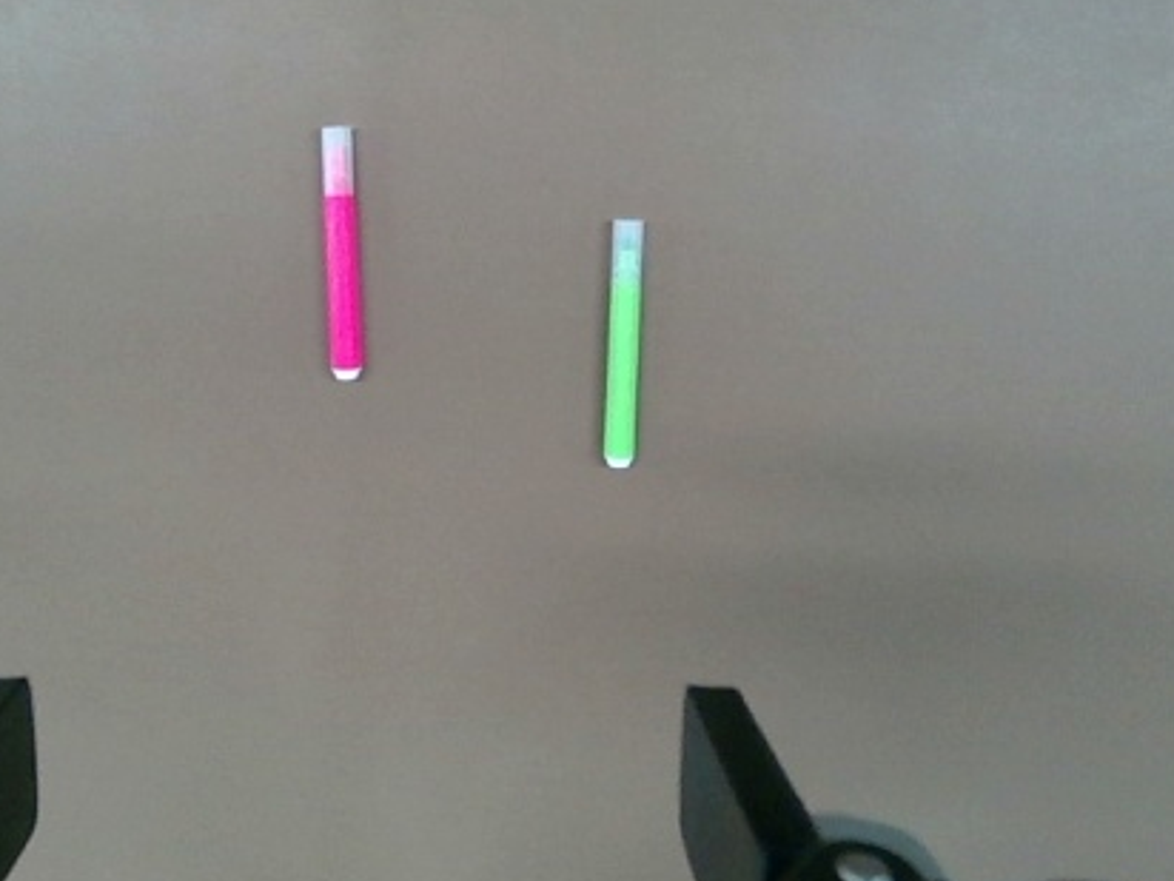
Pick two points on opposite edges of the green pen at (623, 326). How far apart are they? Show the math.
True size ≈ 13.1 cm
Opposite edges: (618, 466), (628, 221)
Size in the image = √((628 - 618)² + (466 - 221)²) = 245 px
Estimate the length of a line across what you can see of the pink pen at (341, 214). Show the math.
True size ≈ 13.3 cm
Opposite edges: (338, 126), (347, 379)
Size in the image = √((347 - 338)² + (379 - 126)²) = 253 px
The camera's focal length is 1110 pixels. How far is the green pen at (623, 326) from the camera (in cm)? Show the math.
Distance from the camera = focal length × true size / size in the image = 1110 × 13.1 / 245 = 59.4 cm
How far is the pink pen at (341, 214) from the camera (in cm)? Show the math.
Distance from the camera = focal length × true size / size in the image = 1110 × 13.3 / 253 = 58.4 cm
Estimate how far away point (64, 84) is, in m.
0.577
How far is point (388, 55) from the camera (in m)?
0.571
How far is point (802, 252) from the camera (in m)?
0.581
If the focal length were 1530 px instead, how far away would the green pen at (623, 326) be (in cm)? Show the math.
Distance from the camera = focal length × true size / size in the image = 1530 × 13.1 / 245 = 81.8 cm
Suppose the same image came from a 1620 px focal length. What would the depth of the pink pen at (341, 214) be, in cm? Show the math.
Distance from the camera = focal length × true size / size in the image = 1620 × 13.3 / 253 = 85.2 cm
